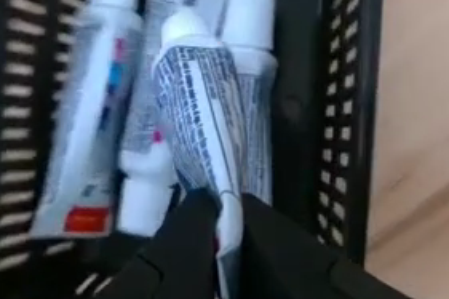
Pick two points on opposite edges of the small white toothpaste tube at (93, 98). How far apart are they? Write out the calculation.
True size ~ 2.2 cm
Edges: (63, 92), (125, 106)
Size in the image = sqrt((125 - 63)**2 + (106 - 92)**2) = 64 px
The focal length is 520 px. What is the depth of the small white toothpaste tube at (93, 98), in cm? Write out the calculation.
Distance from the camera = focal length * true size / size in the image = 520 * 2.2 / 64 = 17.9 cm
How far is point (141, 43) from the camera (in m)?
0.180
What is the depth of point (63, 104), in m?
0.178
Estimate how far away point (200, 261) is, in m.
0.074
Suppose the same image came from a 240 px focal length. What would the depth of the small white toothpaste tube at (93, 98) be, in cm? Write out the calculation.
Distance from the camera = focal length * true size / size in the image = 240 * 2.2 / 64 = 8.2 cm
